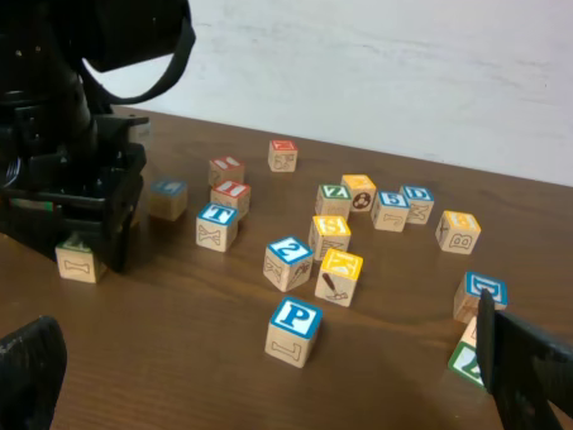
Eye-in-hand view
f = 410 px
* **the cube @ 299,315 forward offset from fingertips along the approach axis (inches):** 5.9
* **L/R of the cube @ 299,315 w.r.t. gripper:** right
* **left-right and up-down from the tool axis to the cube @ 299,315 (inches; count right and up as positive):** 0.8, -4.4
